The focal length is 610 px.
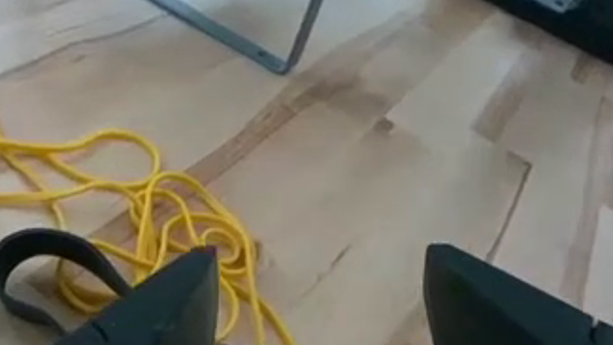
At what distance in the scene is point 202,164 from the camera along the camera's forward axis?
0.268 meters

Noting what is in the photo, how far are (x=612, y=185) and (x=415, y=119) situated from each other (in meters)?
0.131

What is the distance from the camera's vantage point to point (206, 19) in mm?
376

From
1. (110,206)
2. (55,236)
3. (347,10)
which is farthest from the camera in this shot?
(347,10)

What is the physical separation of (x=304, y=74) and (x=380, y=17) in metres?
0.144

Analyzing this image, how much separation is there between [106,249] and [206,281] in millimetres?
129

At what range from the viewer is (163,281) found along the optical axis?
87 millimetres

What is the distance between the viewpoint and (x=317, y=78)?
1.209ft

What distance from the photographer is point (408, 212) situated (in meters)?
0.293

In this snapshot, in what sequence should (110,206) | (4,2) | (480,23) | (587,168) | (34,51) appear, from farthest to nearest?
(480,23), (587,168), (4,2), (34,51), (110,206)

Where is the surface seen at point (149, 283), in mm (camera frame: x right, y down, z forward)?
(-22, 16, 86)

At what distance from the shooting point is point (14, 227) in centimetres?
20.3

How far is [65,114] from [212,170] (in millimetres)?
69

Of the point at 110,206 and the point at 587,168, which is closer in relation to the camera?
the point at 110,206

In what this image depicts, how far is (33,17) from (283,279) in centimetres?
20.1

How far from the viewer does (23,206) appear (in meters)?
0.212

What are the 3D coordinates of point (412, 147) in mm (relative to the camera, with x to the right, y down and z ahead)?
(58, -14, 341)

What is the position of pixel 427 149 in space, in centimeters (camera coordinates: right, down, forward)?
(6.6, -1.3, 34.5)

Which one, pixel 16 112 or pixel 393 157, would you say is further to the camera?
pixel 393 157

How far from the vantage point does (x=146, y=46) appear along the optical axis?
331 mm

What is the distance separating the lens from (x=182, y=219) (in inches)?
9.14

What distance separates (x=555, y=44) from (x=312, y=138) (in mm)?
361

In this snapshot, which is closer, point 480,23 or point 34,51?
point 34,51
